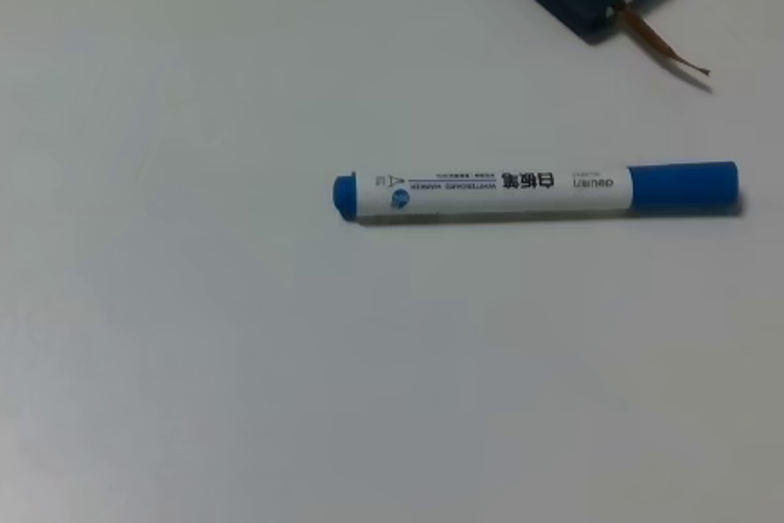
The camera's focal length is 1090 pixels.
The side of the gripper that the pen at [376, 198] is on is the right.
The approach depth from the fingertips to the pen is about 24.2 cm.
